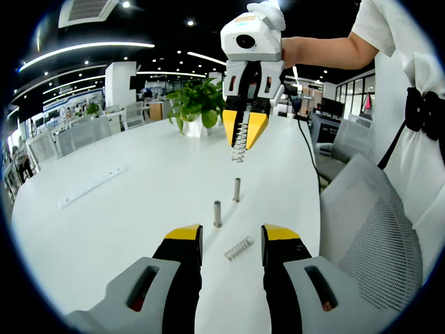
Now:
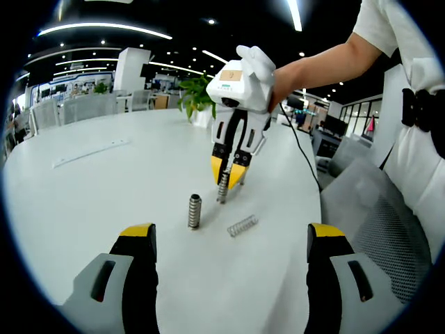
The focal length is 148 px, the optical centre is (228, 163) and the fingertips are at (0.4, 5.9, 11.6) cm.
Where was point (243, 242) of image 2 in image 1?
[241, 265]
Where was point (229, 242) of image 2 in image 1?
[227, 266]
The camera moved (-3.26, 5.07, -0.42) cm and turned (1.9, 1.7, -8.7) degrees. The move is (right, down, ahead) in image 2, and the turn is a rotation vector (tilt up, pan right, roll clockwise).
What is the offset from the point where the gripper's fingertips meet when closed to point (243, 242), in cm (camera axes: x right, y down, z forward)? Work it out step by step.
Match in image 1: (241, 265)
Lens distortion: too large to triangulate
Depth ≈ 18.8 cm
Right of the camera ≈ 2.1 cm
Down from the camera ≈ 11.3 cm
From the fingertips = (right, down, depth) - fingertips = (2.1, 11.3, 18.8) - (0.4, 5.9, 11.6) = (1.7, 5.4, 7.2) cm
Between the fingers? no
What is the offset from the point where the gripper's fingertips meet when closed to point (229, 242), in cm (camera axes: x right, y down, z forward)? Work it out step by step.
Match in image 1: (227, 266)
Lens distortion: too large to triangulate
Depth ≈ 18.4 cm
Right of the camera ≈ 0.0 cm
Down from the camera ≈ 11.0 cm
From the fingertips = (right, down, depth) - fingertips = (0.0, 11.0, 18.4) - (0.4, 5.9, 11.6) = (-0.4, 5.1, 6.8) cm
Between the fingers? no
